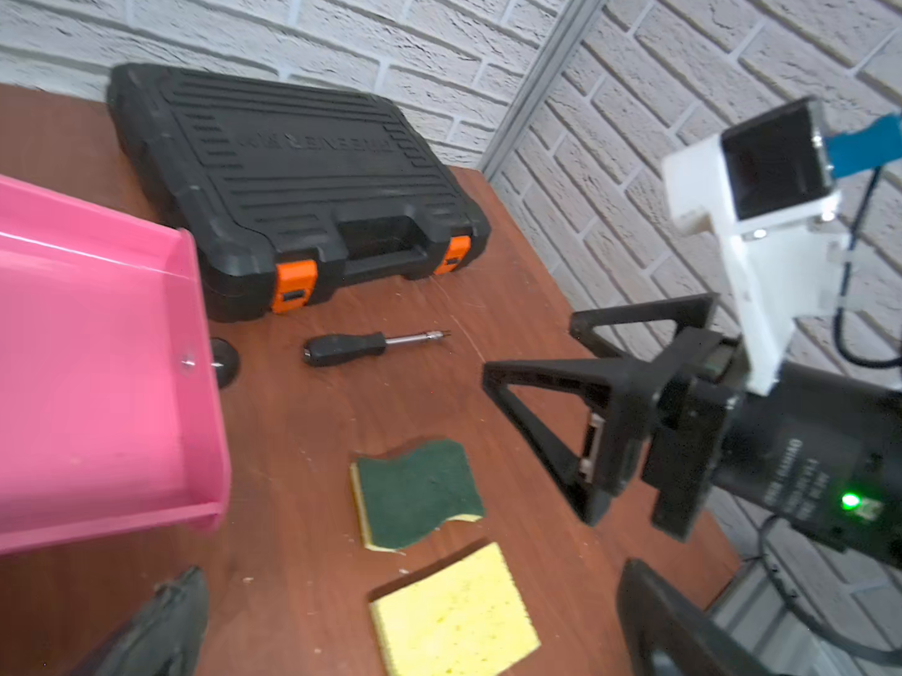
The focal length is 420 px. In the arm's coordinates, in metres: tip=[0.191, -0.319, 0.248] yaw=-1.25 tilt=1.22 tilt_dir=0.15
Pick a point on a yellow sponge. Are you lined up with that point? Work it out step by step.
Yellow sponge: pixel (456, 631)
Spot straight below the gripper: (257, 669)
Gap right in the picture ≈ 0.137 m
Gap up in the picture ≈ 0.025 m
Picture right, in the arm's axes = (cos(yaw), sin(yaw)) = (cos(-1.25), sin(-1.25)) = (0.315, -0.949)
Picture up, in the arm's axes = (-sin(yaw), cos(yaw)) = (0.949, 0.315)
Move = gap right × picture right + gap up × picture up = 0.137 × (0.315, -0.949) + 0.025 × (0.949, 0.315) = (0.067, -0.122) m
New position = tip + move = (0.191, -0.319) + (0.067, -0.122) = (0.258, -0.441) m
Distance to move = √(0.067² + (-0.122)²) = 0.139 m
Lined up (within 0.02 m)? 0.139 ≥ 0.02, so no
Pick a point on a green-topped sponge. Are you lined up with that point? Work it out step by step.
Green-topped sponge: pixel (415, 489)
Spot straight below the gripper: (257, 669)
Gap right in the picture ≈ 0.098 m
Gap up in the picture ≈ 0.116 m
Picture right, in the arm's axes = (cos(yaw), sin(yaw)) = (cos(-1.25), sin(-1.25)) = (0.315, -0.949)
Picture up, in the arm's axes = (-sin(yaw), cos(yaw)) = (0.949, 0.315)
Move = gap right × picture right + gap up × picture up = 0.098 × (0.315, -0.949) + 0.116 × (0.949, 0.315) = (0.141, -0.056) m
New position = tip + move = (0.191, -0.319) + (0.141, -0.056) = (0.332, -0.375) m
Distance to move = √(0.141² + (-0.056)²) = 0.152 m
Lined up (within 0.02 m)? 0.152 ≥ 0.02, so no
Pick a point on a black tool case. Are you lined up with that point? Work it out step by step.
Black tool case: pixel (312, 196)
Spot straight below the gripper: (257, 669)
Gap right in the picture ≈ -0.045 m (measured in the arm's xy plane; from this camera angle, the point appears right of the landing spot)
Gap up in the picture ≈ 0.348 m
Picture right, in the arm's axes = (cos(yaw), sin(yaw)) = (cos(-1.25), sin(-1.25)) = (0.315, -0.949)
Picture up, in the arm's axes = (-sin(yaw), cos(yaw)) = (0.949, 0.315)
Move = gap right × picture right + gap up × picture up = -0.045 × (0.315, -0.949) + 0.348 × (0.949, 0.315) = (0.316, 0.152) m
New position = tip + move = (0.191, -0.319) + (0.316, 0.152) = (0.507, -0.167) m
Distance to move = √(0.316² + 0.152²) = 0.351 m
Lined up (within 0.02 m)? 0.351 ≥ 0.02, so no
